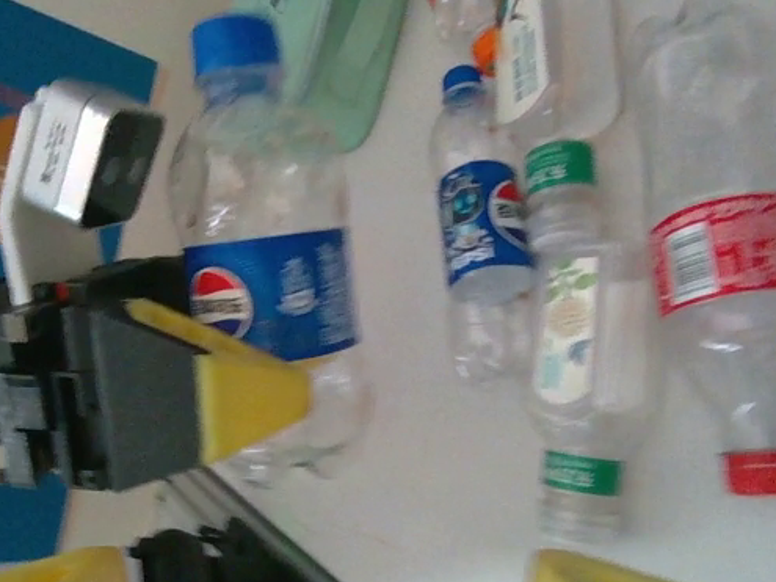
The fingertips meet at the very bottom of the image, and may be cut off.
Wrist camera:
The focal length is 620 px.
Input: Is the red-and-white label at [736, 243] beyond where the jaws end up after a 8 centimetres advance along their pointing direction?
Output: Yes.
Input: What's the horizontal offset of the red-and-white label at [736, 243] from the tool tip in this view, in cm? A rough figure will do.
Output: right by 17
